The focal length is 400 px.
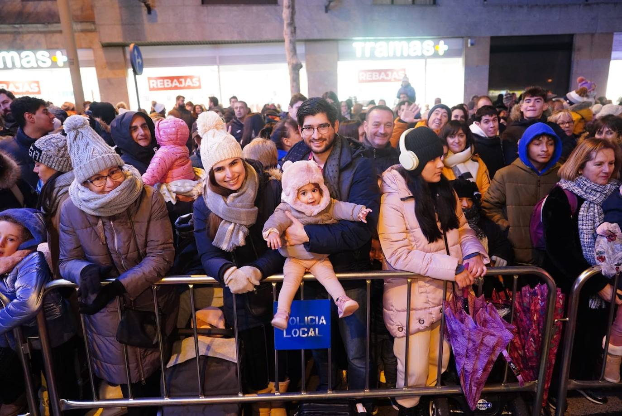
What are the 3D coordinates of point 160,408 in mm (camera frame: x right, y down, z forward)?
(-1149, 1530, 3068)

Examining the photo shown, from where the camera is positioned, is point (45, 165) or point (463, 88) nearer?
point (45, 165)

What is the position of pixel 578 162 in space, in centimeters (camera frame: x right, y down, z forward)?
(211, -36, 317)

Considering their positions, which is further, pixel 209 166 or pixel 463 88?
pixel 463 88

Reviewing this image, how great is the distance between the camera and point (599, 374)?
345 cm

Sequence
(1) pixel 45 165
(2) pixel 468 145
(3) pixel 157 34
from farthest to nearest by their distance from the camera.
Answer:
(3) pixel 157 34, (2) pixel 468 145, (1) pixel 45 165

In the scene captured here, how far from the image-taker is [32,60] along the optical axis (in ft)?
54.3

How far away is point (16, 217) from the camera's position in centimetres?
280

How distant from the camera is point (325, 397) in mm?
2926

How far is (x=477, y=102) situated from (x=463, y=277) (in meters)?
6.99

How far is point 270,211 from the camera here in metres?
2.96

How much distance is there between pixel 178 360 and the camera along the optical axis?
2.96 meters

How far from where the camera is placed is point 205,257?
2.80 metres

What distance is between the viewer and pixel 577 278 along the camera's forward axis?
107 inches

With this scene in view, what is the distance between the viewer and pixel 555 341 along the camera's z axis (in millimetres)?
2934

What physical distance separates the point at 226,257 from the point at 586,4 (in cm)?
2142

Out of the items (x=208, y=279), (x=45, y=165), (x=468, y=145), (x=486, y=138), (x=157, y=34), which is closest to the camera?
(x=208, y=279)

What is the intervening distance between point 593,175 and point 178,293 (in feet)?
11.1

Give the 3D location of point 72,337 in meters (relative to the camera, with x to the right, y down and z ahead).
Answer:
(-1.90, 1.04, 3.21)

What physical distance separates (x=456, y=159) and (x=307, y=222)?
2.21 meters

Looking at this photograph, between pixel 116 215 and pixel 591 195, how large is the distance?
11.5 ft

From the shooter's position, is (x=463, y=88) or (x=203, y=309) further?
(x=463, y=88)

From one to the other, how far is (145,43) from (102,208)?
54.1 feet
